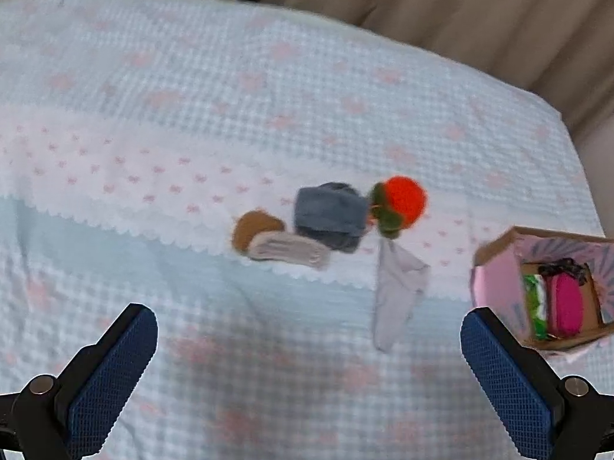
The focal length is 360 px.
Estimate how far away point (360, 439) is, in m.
0.336
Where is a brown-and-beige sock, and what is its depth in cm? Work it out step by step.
Pixel: (271, 241)
Opposite edges: (236, 224), (322, 267)
Size in pixels = √((322 − 236)² + (267 − 224)²) = 96 px
True size ≈ 11.6 cm
Depth = focal length × true size / size in pixels = 360 × 11.6 / 96 = 43.5 cm
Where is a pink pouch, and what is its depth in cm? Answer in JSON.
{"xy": [565, 304], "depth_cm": 45.8}
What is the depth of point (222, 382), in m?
0.338
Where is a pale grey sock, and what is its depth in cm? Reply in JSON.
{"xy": [395, 297], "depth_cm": 43.6}
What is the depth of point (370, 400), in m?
0.363
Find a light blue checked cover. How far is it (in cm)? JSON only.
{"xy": [133, 129], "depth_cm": 46.8}
